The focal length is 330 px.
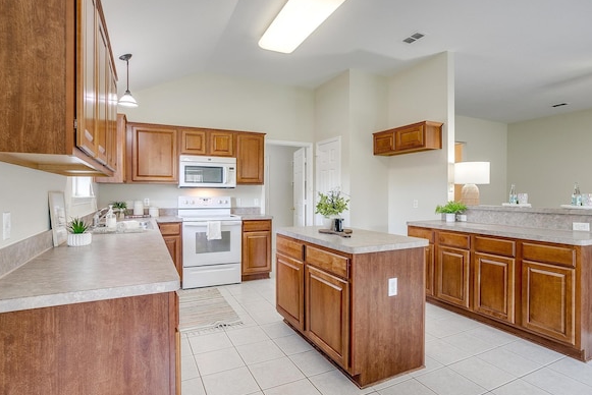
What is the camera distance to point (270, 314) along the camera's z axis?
3386mm

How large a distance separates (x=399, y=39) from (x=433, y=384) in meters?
3.47

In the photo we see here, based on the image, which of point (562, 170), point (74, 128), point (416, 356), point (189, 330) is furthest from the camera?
point (562, 170)

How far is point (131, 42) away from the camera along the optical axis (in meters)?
2.86

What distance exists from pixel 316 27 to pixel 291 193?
435 centimetres

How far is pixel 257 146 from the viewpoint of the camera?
16.0ft

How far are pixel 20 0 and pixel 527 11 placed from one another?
3.89m

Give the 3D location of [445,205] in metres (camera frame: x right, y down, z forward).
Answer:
(1.84, 0.09, 3.99)

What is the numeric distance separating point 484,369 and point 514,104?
5.59m

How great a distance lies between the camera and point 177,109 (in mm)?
4760

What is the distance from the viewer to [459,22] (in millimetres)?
3338

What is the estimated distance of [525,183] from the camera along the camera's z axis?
7266mm

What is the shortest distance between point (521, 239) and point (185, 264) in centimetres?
361

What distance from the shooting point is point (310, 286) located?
2.53 m

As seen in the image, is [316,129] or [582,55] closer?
[582,55]

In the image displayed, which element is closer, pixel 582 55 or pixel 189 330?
pixel 189 330

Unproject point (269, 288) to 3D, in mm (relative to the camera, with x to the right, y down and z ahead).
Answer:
(-350, 1199, 4287)

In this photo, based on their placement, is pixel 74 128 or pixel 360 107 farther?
pixel 360 107

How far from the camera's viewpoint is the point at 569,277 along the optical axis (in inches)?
96.0

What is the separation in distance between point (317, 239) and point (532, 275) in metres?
1.82

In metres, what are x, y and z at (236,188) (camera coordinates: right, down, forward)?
(-0.93, -0.14, 5.12)

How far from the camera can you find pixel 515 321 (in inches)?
110

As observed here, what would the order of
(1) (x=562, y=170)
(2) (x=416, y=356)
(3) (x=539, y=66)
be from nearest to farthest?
(2) (x=416, y=356) → (3) (x=539, y=66) → (1) (x=562, y=170)
